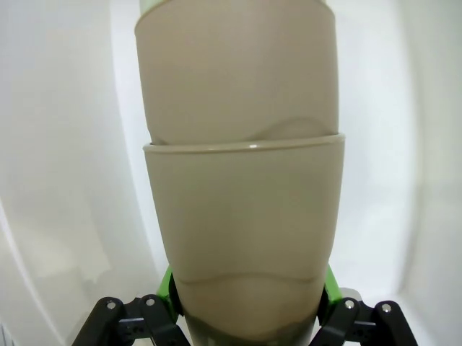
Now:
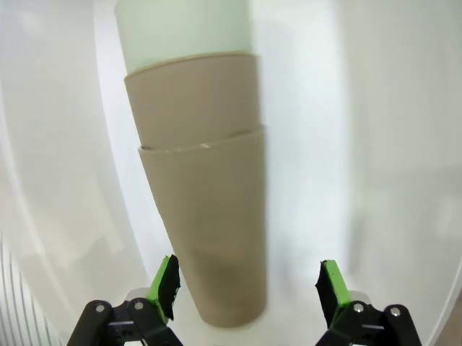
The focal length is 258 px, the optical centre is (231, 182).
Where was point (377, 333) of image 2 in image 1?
on the gripper
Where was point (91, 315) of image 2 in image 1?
on the gripper
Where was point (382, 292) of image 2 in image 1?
[419, 305]
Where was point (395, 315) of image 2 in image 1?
on the gripper
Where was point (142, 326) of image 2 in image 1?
on the gripper
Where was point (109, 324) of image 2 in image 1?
on the gripper
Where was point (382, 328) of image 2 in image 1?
on the gripper
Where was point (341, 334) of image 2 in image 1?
on the gripper
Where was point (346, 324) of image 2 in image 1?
on the gripper
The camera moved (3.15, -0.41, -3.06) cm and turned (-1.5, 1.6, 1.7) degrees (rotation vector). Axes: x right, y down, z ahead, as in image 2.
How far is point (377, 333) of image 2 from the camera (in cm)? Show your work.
Match in image 1: it moves with the camera, so can't triangulate
Depth by eye: about 7.6 cm
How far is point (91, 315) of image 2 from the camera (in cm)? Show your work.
Match in image 1: it moves with the camera, so can't triangulate
Depth by eye: about 7.8 cm
